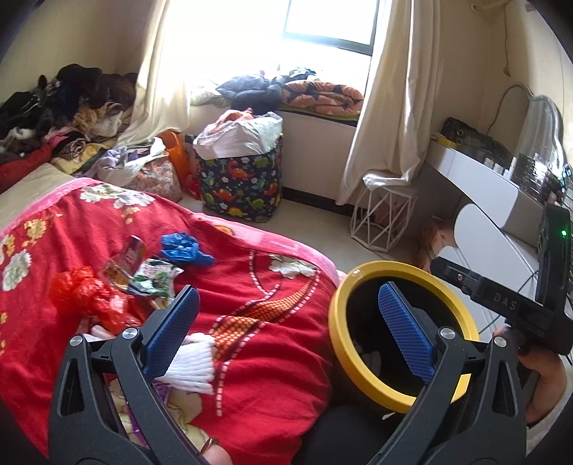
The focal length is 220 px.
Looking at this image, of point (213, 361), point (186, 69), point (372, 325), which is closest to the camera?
point (213, 361)

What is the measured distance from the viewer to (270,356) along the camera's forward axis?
8.61 inches

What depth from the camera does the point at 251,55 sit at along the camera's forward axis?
1.70 meters

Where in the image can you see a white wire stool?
[383, 214]

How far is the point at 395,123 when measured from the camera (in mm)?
1043

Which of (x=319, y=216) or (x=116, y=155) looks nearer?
(x=116, y=155)

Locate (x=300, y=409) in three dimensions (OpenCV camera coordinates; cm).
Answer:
(1.5, 19.5, 17.8)

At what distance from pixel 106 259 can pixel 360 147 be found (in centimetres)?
126.6

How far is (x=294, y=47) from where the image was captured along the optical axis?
5.227 ft

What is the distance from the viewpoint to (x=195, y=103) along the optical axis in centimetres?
140.8

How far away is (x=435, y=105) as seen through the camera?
3.294 ft

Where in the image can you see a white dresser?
(501, 214)

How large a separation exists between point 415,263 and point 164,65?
2217 millimetres

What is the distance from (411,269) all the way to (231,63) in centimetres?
213.3

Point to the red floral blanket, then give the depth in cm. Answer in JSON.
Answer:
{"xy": [250, 322], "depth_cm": 24.5}

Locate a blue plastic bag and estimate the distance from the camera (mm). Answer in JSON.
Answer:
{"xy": [184, 248], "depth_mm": 304}

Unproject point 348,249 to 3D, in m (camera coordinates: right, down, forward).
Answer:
(0.370, 0.125, 1.272)

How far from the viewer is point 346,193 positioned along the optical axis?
1.33 metres

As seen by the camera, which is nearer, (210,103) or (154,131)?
(154,131)

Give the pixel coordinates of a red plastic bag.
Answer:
[85,293]

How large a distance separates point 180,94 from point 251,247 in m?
1.59

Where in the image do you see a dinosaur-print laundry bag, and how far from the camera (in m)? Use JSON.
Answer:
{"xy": [240, 182], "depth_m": 1.164}

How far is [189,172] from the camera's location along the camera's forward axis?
1.57 metres
